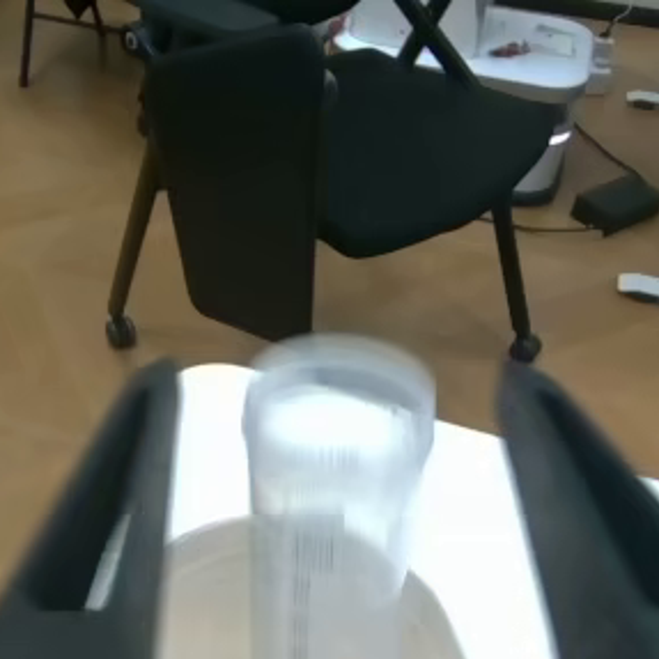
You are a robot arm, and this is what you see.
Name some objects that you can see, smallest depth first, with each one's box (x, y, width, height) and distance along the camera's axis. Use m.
black office chair: [106, 0, 452, 363], 0.739 m
white machine: [333, 0, 259, 207], 1.625 m

